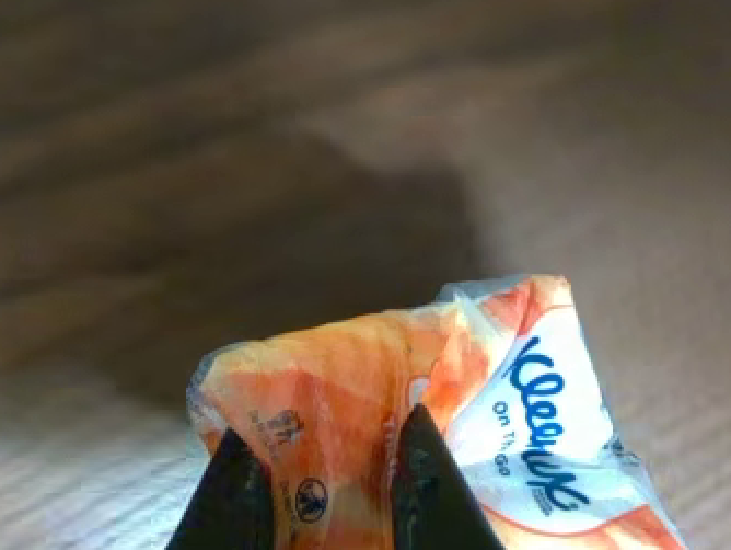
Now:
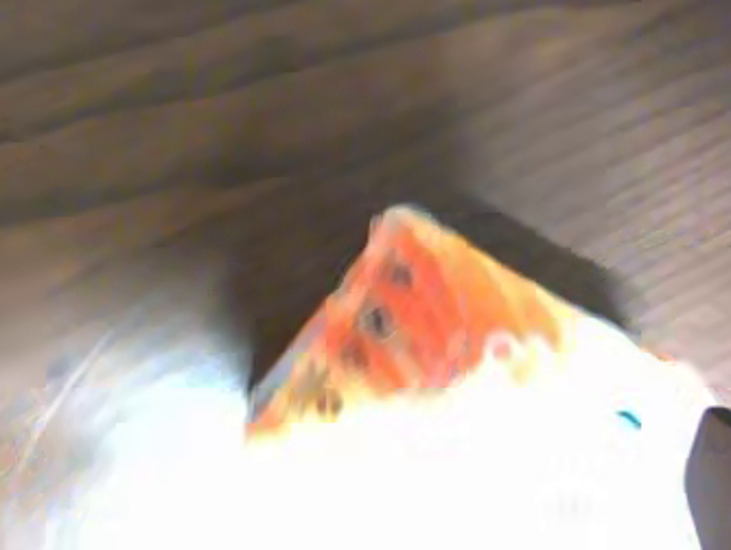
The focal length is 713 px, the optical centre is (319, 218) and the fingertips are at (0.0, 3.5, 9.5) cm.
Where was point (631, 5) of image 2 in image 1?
[544, 62]
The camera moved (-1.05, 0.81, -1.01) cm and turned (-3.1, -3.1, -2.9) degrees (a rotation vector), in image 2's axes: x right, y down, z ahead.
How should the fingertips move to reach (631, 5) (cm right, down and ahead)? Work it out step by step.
Match in image 1: (544, 62)
Lens distortion: small, but the shift is too small to rely on once the turn is undone
Depth by eye ≈ 15.2 cm
Right of the camera = (x − centre x) × depth / focal length = (631 − 319) × 15.2 / 713 = 6.7 cm
Down from the camera = (y − centre y) × depth / focal length = (5 − 218) × 15.2 / 713 = -4.5 cm
From the fingertips = (right, down, depth) − fingertips = (6.7, -4.5, 15.2) − (0.0, 3.5, 9.5) = (6.7, -8.0, 5.7) cm
Would the fingertips close on that exact spot? no
